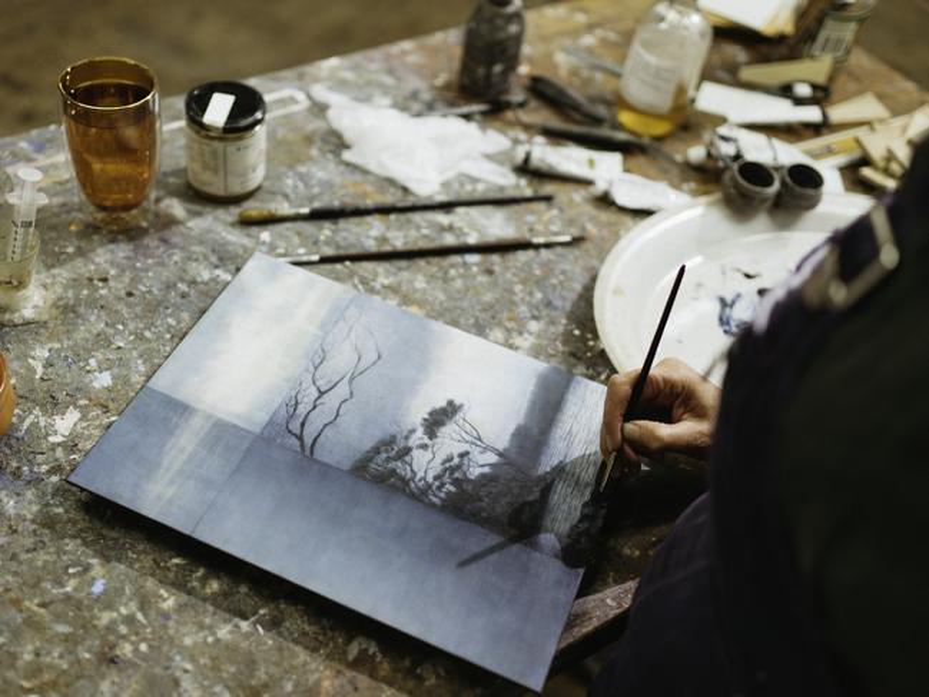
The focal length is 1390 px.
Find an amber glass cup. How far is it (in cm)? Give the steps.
Location: (112, 130)
Endpoints: (103, 57), (122, 212)
Apparent span = sqrt((122 - 103)**2 + (212 - 57)**2) = 156 px
Physical span ~ 10.7 cm
Depth = focal length * physical span / apparent span = 1390 * 10.7 / 156 = 95.3 cm
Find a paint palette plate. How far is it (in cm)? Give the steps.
Location: (709, 276)
Endpoints: (600, 331), (866, 196)
Apparent span = sqrt((866 - 600)**2 + (331 - 196)**2) = 298 px
Physical span ~ 22.4 cm
Depth = focal length * physical span / apparent span = 1390 * 22.4 / 298 = 104.5 cm
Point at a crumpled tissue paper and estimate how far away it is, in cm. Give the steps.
Location: (414, 143)
Endpoints: (309, 95), (514, 175)
Apparent span = sqrt((514 - 309)**2 + (175 - 95)**2) = 220 px
Physical span ~ 17.3 cm
Depth = focal length * physical span / apparent span = 1390 * 17.3 / 220 = 109.3 cm
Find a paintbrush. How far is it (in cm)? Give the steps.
Location: (380, 208)
Endpoints: (239, 216), (551, 196)
Apparent span = sqrt((551 - 239)**2 + (216 - 196)**2) = 313 px
Physical span ~ 22.8 cm
Depth = focal length * physical span / apparent span = 1390 * 22.8 / 313 = 101.3 cm
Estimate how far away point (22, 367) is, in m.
0.893
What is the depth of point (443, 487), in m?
0.856
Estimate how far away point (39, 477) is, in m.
0.844
